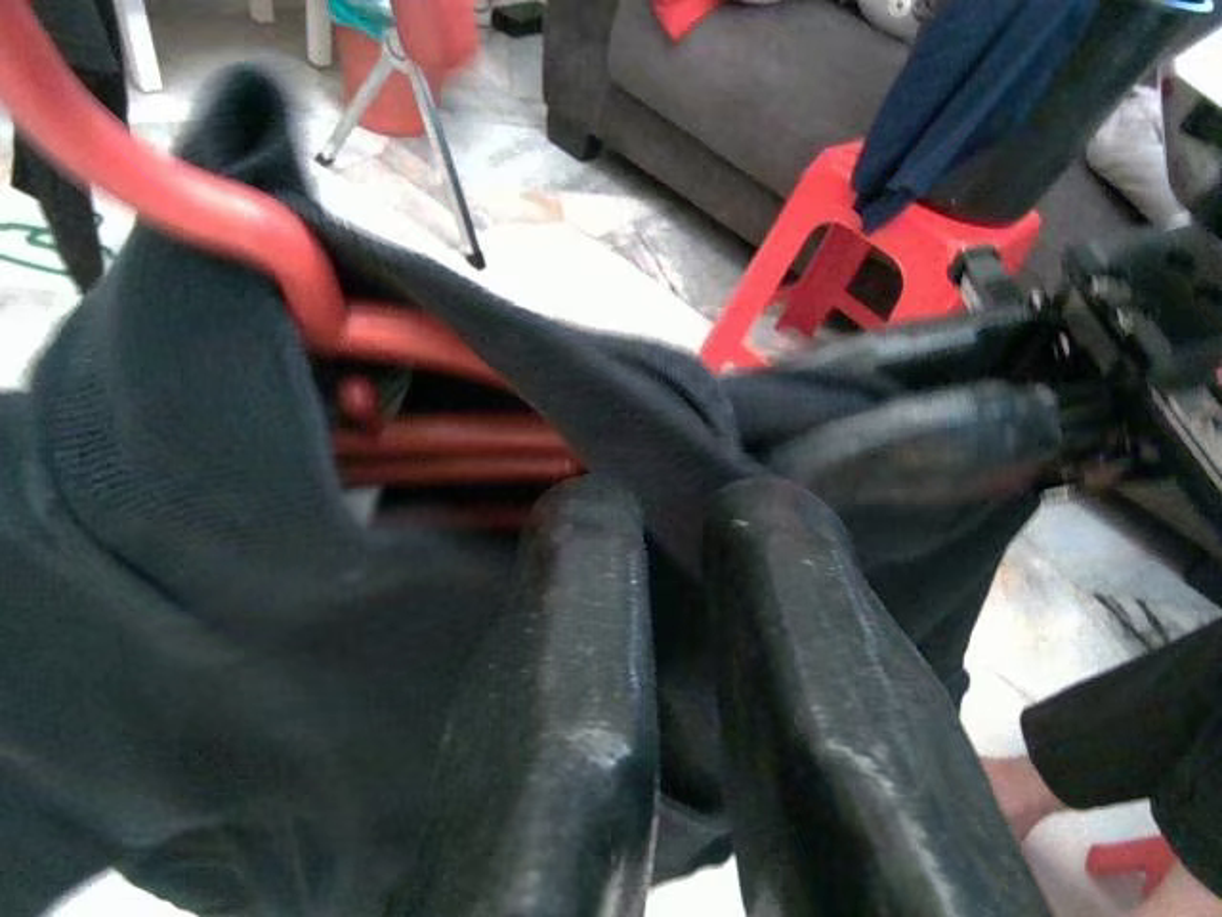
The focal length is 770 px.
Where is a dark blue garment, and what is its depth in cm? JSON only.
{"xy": [986, 58], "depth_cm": 76.8}
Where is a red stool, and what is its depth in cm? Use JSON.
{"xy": [923, 239], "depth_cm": 91.5}
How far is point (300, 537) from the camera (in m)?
0.096
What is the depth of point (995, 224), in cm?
89.9
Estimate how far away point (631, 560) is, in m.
0.073
